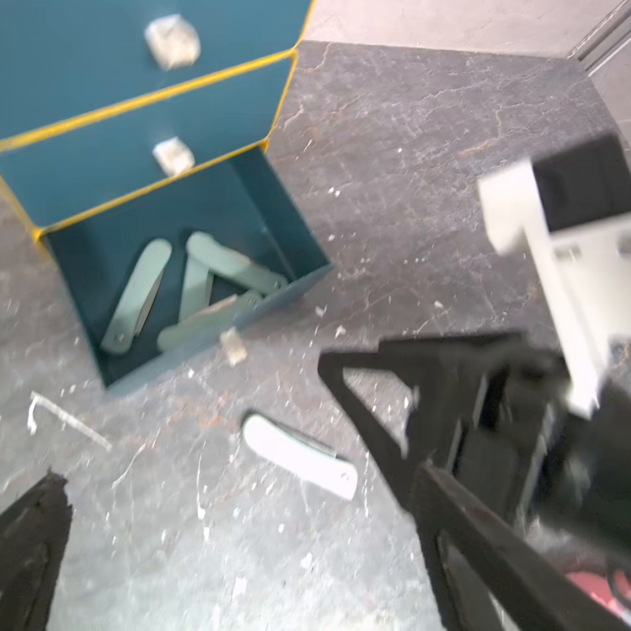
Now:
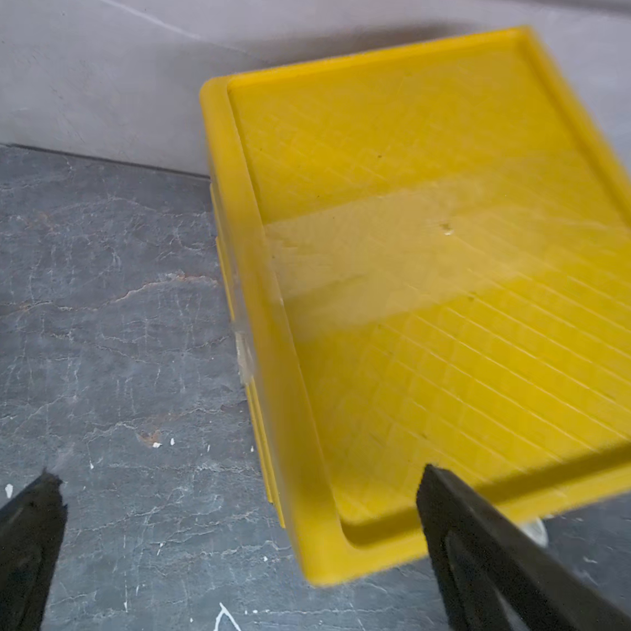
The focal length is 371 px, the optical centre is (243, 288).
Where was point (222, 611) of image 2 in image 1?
[34, 399]
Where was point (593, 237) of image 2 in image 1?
out of view
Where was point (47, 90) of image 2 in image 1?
out of view
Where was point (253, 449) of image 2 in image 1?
[46, 250]
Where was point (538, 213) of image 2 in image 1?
out of view
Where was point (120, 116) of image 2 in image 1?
out of view
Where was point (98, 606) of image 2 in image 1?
out of view
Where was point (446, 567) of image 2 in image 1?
on the gripper
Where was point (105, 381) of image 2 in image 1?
out of view
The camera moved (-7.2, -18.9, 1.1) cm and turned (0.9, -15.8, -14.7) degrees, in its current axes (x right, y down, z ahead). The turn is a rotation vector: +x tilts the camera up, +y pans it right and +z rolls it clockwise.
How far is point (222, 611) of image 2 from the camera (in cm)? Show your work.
Same point in image 1: (34, 399)
Lens distortion: small, but non-square pixels can throw off triangulation
Depth ≈ 29.3 cm
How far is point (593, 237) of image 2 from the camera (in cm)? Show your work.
Same point in image 1: out of view, so can't triangulate
Depth ≈ 15.2 cm
